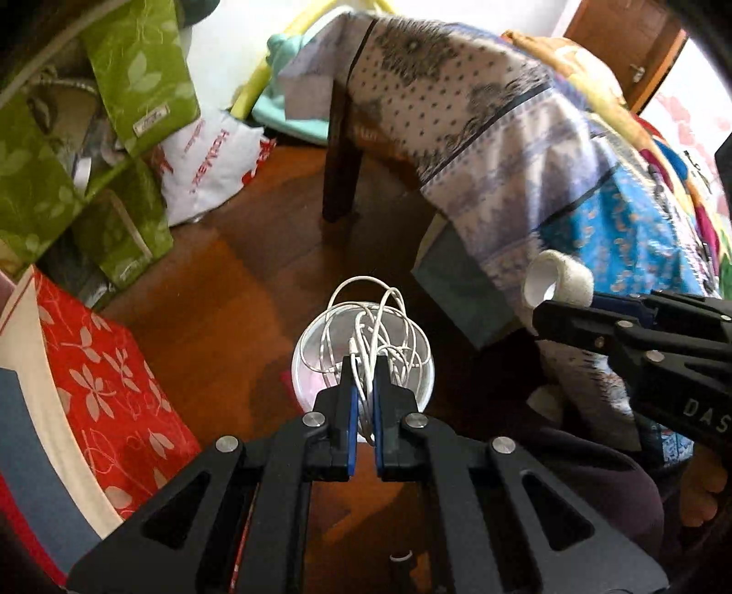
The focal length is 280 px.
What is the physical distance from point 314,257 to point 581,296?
1.848 feet

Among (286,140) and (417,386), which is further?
(286,140)

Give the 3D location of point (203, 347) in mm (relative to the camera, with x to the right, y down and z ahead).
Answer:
(-332, 107, 496)

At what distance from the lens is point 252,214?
63.7cm

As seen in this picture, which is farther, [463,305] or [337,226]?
[337,226]

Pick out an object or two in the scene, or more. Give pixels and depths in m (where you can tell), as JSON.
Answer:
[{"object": "dark bed leg", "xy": [339, 169], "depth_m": 0.491}, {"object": "roll", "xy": [558, 279], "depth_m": 0.111}, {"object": "tangled white cable", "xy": [371, 329]}, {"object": "white trash bin", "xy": [307, 366]}]

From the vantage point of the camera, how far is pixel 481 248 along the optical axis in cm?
27.5

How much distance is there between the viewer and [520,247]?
0.250m

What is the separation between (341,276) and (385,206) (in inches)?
9.53

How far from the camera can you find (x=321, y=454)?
68 mm

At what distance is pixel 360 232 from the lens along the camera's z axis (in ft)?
2.186

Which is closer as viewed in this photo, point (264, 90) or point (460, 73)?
point (460, 73)

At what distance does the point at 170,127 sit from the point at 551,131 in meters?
0.480

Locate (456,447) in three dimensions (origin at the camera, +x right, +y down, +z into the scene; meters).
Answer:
(0.024, 0.041, 0.064)

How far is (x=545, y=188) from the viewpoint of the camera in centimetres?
21.2

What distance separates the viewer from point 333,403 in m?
0.090

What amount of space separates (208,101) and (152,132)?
55.1 cm

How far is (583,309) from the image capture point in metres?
0.092
